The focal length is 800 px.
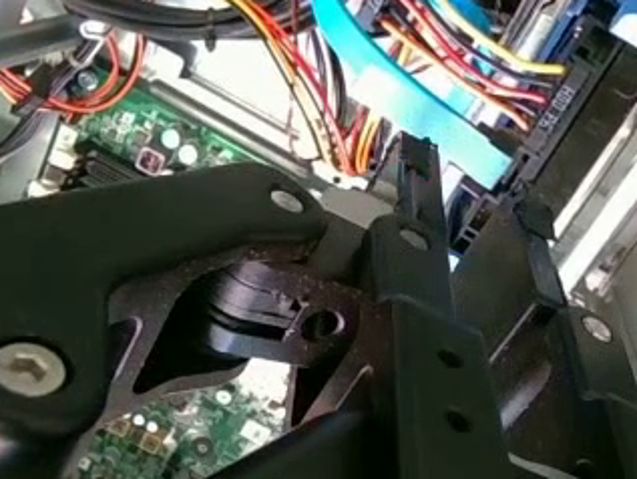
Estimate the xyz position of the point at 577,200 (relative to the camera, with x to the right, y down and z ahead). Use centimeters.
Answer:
(6.6, -1.0, 19.7)

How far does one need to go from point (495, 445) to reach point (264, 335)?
4.1cm

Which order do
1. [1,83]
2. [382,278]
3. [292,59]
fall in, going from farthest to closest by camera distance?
[1,83] → [292,59] → [382,278]

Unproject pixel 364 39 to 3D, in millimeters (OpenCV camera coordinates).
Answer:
(10, -42, 171)

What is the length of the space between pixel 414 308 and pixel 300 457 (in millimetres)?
27

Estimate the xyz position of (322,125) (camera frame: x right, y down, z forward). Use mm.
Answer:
(2, -42, 296)

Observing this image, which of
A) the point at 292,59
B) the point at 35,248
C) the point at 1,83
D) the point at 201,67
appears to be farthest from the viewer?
the point at 201,67

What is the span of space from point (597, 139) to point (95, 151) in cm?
24.2

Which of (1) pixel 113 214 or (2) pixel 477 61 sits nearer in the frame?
(1) pixel 113 214

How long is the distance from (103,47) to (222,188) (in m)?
0.262

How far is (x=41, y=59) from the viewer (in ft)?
1.068

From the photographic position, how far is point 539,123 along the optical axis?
0.608 feet

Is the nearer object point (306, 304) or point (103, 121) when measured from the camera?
point (306, 304)

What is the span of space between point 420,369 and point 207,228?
3.2cm

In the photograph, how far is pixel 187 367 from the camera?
0.107 metres

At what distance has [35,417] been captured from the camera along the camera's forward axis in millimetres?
67

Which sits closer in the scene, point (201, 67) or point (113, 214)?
point (113, 214)

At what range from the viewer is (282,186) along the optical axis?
0.117m

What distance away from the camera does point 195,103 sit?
1.184ft

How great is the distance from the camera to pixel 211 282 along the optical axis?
106 mm

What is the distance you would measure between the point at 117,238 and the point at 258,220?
0.021 meters

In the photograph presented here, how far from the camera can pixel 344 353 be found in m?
0.115

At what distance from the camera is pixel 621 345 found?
121 millimetres
